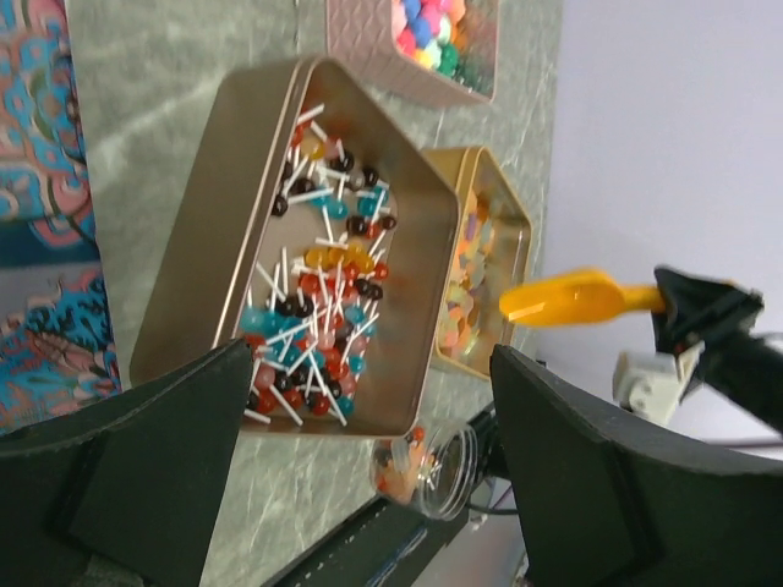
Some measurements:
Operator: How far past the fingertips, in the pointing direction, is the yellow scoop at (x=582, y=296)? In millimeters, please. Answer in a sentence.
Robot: The axial distance from the jaws to the yellow scoop at (x=582, y=296) is 221 mm.
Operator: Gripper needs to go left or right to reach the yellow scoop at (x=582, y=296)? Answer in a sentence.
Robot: Relative to the end effector, the yellow scoop at (x=582, y=296) falls on the right.
